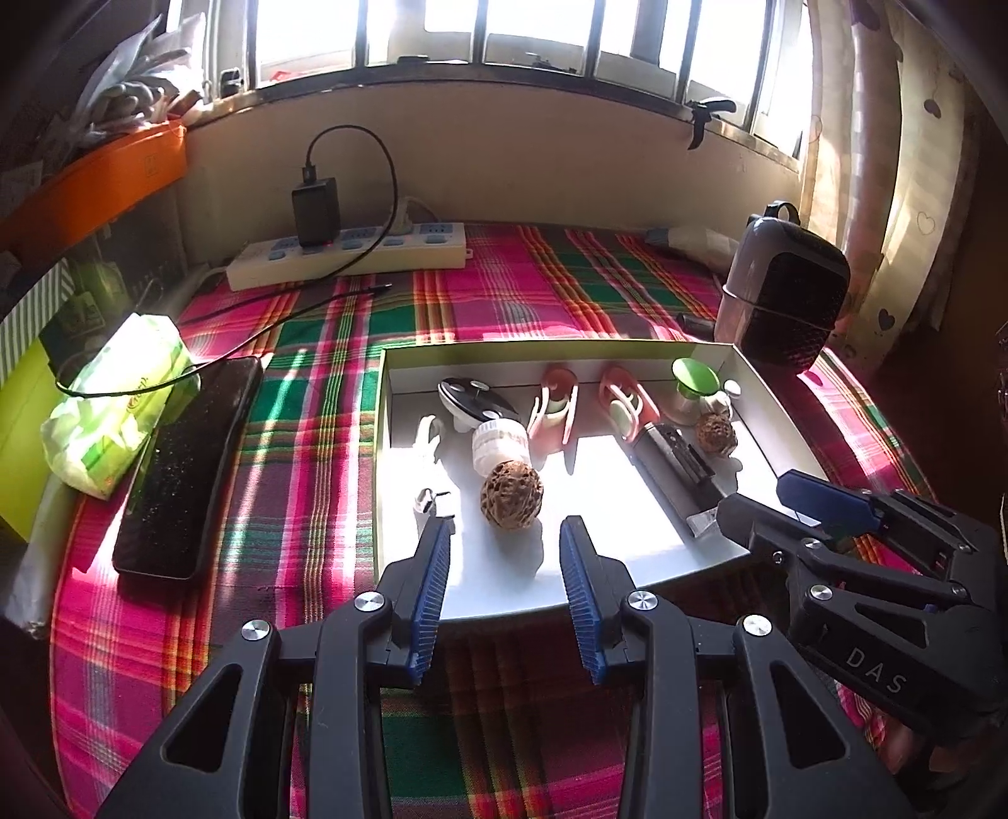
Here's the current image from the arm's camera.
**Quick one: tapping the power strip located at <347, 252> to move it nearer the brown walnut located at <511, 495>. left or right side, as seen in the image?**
Left.

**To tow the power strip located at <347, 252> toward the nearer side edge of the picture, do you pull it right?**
No.

